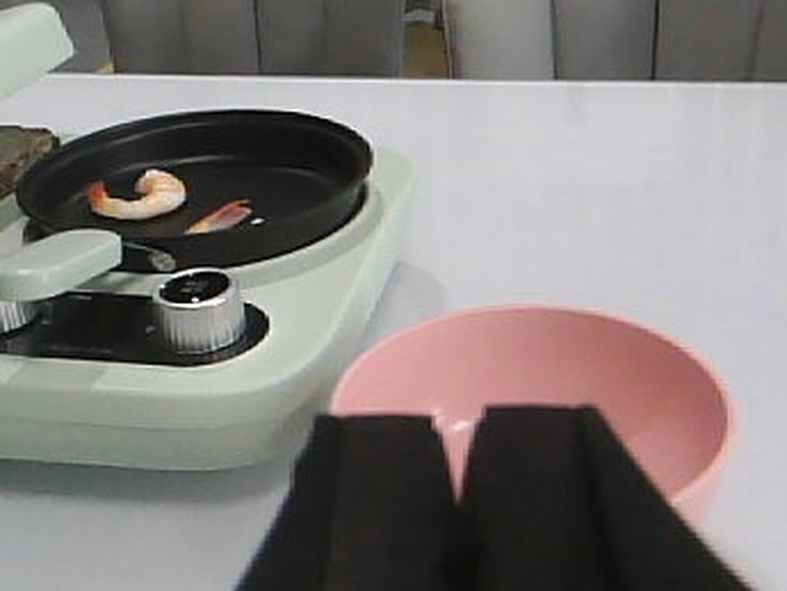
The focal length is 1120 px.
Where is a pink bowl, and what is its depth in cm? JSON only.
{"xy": [466, 361], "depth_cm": 43.9}
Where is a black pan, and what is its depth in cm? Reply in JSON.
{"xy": [297, 167], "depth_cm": 58.5}
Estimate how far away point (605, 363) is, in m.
0.433
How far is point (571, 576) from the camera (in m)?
0.088
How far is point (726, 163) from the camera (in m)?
0.733
